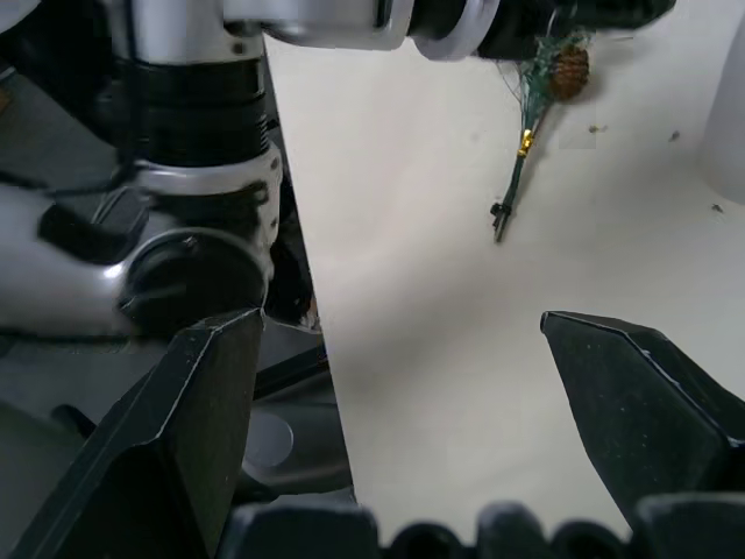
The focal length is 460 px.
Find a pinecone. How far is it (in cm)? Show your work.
Position in the image: (570, 72)
Endpoints: (552, 73), (588, 73)
Apparent size = 588 − 552 = 36 px
True size ≈ 2.6 cm
Distance from the camera = focal length × true size / apparent size = 460 × 2.6 / 36 = 33.2 cm
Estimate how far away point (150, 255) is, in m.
0.209
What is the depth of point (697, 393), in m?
0.063
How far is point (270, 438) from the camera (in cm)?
45.8
